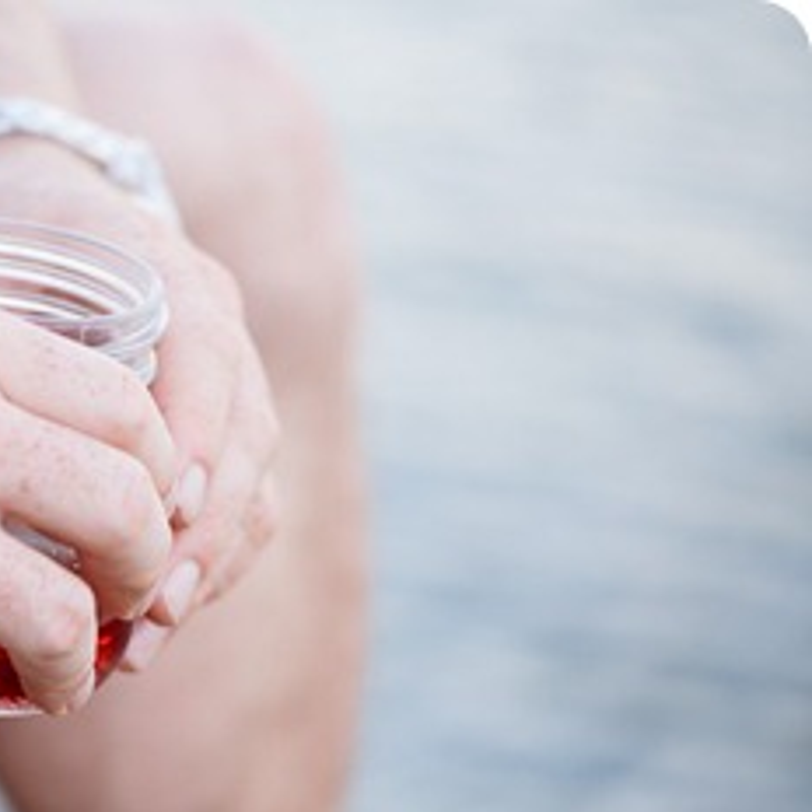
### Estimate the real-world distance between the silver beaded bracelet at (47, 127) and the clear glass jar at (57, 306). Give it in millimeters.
Roughly 98mm in a straight line.

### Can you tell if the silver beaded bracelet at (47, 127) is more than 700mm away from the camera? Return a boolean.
True

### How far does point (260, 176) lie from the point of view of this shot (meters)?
Point (260, 176) sits about 1.206m away.

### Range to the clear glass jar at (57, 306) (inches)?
Looks like 39.6in.

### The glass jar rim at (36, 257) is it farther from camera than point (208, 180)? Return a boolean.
False

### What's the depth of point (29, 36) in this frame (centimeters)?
About 114.1cm from the camera.

